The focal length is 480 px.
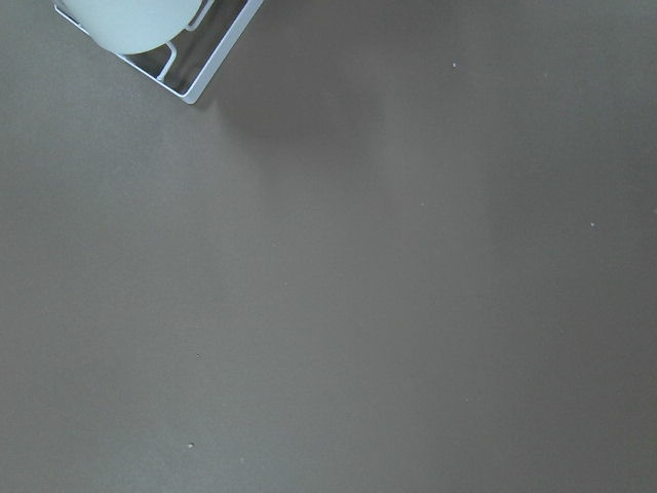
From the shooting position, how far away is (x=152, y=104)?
0.354m

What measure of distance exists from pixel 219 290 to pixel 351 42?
19.8 cm

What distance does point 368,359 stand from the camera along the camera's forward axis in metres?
0.320

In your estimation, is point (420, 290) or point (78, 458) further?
point (78, 458)

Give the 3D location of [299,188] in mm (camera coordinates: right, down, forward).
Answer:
(-21, -43, 334)

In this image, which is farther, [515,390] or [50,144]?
[50,144]

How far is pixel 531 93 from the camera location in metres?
0.316

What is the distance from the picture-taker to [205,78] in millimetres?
344

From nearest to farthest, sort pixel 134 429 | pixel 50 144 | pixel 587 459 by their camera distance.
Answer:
1. pixel 587 459
2. pixel 134 429
3. pixel 50 144

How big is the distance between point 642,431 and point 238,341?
264 millimetres

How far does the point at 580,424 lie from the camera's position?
0.981ft

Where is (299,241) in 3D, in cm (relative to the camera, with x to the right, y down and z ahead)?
(-2.1, -0.5, 33.2)

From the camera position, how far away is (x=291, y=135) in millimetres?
337

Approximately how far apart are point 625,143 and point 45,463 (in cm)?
46.0

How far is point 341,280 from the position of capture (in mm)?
326

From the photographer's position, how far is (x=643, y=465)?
11.51 inches

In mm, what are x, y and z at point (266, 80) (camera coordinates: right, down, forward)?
(-45, -121, 343)

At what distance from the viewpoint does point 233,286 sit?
0.336 metres

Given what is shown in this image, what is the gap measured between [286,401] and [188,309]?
9.5 cm

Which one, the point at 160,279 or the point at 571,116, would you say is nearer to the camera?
the point at 571,116

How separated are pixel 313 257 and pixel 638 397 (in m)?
0.223

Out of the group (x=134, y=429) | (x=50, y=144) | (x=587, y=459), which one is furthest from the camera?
(x=50, y=144)

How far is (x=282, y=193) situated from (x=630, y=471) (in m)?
0.285
